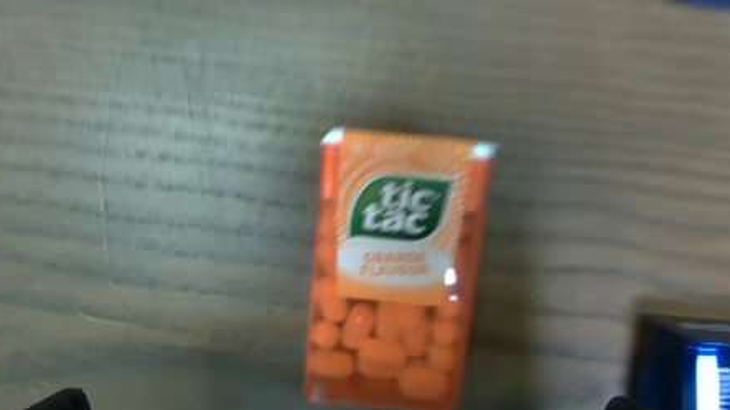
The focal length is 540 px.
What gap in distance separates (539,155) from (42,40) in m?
0.12

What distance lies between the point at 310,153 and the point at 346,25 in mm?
32

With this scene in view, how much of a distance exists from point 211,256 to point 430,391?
0.06m

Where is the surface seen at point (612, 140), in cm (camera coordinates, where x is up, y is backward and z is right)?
(1.6, -13.8, 6.2)

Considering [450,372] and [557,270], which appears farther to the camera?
[557,270]

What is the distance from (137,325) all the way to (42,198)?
39 millimetres

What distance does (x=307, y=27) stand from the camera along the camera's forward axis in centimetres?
13.1

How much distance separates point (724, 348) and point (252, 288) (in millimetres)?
108

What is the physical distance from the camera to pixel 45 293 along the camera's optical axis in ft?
0.42

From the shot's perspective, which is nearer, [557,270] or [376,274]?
[376,274]

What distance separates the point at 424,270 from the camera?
11.5 cm

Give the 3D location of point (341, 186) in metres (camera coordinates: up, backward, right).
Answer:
(0.004, -0.112, -0.005)

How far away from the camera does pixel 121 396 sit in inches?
5.21

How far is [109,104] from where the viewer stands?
128 mm

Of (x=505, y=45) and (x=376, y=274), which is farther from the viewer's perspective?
(x=505, y=45)

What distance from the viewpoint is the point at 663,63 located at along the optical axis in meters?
0.14

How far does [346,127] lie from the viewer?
133 mm

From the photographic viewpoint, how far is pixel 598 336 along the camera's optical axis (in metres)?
0.14

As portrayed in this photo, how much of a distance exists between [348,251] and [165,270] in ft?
0.17

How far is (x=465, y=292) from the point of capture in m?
0.12

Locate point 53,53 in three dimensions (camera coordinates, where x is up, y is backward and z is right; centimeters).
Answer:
(3.7, -12.6, -7.5)
